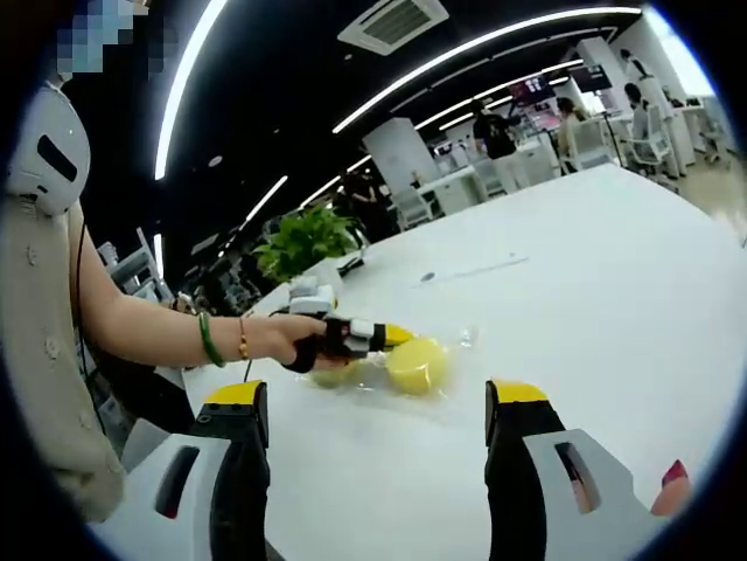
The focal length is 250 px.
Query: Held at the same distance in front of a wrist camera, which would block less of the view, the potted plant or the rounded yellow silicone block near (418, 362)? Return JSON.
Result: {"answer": "the rounded yellow silicone block"}
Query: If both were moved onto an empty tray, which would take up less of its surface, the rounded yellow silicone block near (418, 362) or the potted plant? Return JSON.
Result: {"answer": "the rounded yellow silicone block"}
